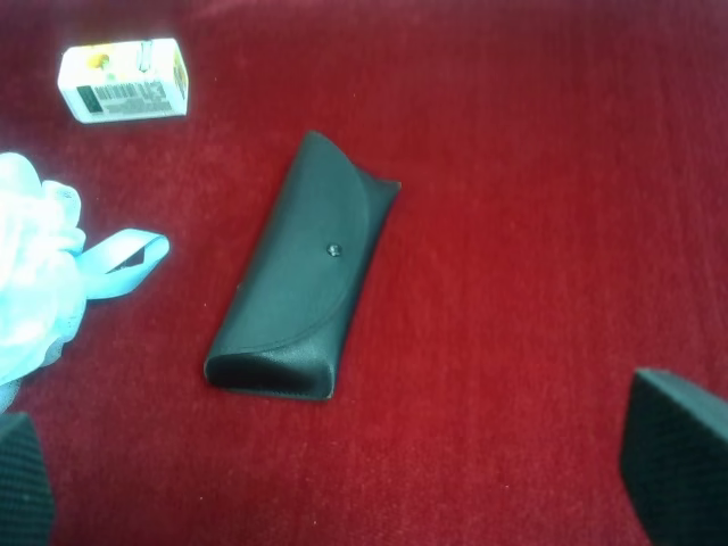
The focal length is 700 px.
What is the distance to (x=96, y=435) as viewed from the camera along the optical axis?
37.8 centimetres

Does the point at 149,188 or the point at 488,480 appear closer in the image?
the point at 488,480

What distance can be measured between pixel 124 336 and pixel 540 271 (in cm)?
25.0

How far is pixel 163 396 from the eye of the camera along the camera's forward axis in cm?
38.8

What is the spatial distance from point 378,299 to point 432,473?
0.355ft

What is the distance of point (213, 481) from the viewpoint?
14.26 inches

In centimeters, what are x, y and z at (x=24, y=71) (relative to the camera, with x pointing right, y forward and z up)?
(-26.2, 53.2, 16.3)

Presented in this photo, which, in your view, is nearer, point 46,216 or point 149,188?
point 46,216

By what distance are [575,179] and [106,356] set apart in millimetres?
311

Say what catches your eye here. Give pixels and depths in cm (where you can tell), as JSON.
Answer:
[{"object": "box", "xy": [123, 80], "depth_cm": 46.5}, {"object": "glasses case", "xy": [302, 267]}, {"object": "pouf", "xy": [34, 274], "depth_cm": 34.7}]

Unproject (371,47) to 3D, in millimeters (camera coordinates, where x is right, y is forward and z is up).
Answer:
(0, 534, 183)

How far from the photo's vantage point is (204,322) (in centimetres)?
41.2

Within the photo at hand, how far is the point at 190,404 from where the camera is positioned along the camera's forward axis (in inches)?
15.17

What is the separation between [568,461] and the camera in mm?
361

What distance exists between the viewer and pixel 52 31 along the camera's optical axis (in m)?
0.556

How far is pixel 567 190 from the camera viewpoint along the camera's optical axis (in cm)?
45.5

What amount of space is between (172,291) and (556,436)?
0.237 meters

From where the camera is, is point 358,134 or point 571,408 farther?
point 358,134
